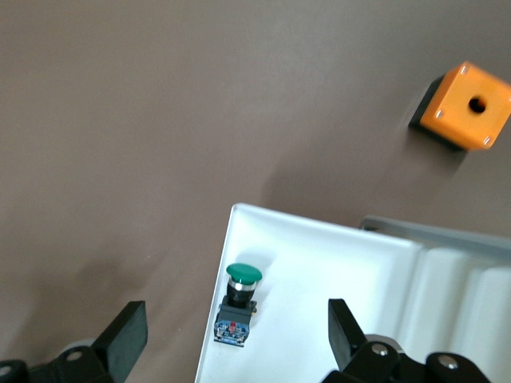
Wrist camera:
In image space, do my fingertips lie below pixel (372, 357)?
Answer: no
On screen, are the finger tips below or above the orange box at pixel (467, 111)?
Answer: below
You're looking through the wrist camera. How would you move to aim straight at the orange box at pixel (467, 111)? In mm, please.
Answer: right: 255mm and up: 131mm
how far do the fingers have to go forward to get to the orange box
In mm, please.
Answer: 203mm
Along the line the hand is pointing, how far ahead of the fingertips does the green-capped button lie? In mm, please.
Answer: 139mm
